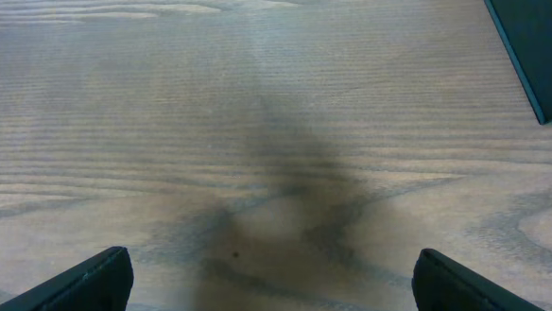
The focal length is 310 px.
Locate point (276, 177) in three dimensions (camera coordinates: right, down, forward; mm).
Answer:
(0, 15, 212)

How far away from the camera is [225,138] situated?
0.227 metres

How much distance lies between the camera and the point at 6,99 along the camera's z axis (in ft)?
0.826

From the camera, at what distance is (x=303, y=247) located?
19.0 cm

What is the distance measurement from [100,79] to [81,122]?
43 millimetres

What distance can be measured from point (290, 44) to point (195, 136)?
0.377 feet

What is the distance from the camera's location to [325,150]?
0.718 feet

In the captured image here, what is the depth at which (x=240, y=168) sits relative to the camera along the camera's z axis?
21.5cm

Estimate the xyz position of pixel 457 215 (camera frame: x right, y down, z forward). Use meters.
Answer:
(0.115, 0.038, 0.195)

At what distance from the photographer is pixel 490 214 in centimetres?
19.5

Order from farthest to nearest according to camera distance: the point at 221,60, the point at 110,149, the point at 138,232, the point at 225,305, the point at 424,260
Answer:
the point at 221,60 → the point at 110,149 → the point at 138,232 → the point at 225,305 → the point at 424,260

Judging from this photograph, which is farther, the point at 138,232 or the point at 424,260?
the point at 138,232

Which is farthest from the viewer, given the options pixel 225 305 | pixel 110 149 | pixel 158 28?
pixel 158 28

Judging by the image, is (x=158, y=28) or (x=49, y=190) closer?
(x=49, y=190)

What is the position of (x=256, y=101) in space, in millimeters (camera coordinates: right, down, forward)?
(-15, -42, 240)

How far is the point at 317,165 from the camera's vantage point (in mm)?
214

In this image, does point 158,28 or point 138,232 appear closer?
point 138,232

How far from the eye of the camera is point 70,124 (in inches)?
9.37

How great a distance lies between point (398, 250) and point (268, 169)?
9.7 centimetres

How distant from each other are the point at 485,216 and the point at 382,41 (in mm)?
158

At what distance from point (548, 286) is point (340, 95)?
172 mm

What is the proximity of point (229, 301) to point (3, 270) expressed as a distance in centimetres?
14.8

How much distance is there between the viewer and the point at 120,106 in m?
0.243
